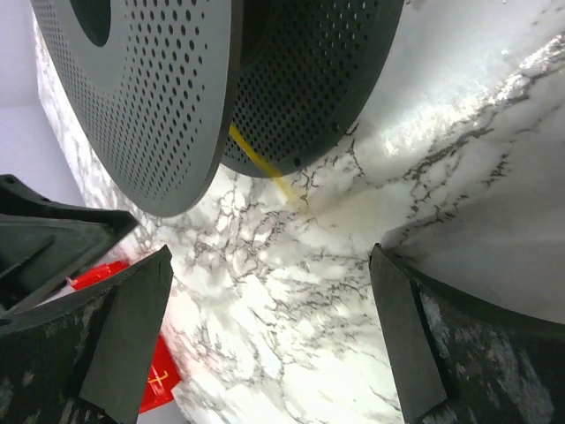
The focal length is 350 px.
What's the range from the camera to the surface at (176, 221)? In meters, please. 0.331 m
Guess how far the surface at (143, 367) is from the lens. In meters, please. 0.118 m
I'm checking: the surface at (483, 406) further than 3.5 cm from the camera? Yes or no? Yes
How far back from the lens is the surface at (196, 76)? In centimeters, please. 9.0 cm
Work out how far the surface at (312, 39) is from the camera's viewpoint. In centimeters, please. 13.6 cm
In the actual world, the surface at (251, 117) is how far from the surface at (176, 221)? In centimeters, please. 18.3 cm
